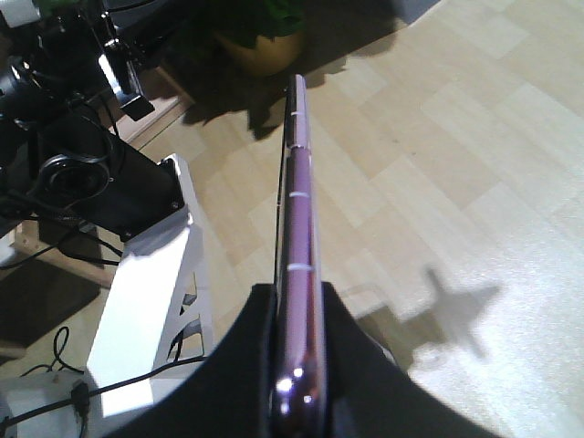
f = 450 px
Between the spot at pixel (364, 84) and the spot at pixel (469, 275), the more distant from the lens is the spot at pixel (364, 84).
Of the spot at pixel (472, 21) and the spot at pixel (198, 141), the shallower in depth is the spot at pixel (472, 21).
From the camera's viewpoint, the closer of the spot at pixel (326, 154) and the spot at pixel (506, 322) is the spot at pixel (506, 322).
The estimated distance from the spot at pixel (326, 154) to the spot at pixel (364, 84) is 28cm.
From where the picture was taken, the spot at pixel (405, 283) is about 117cm away.
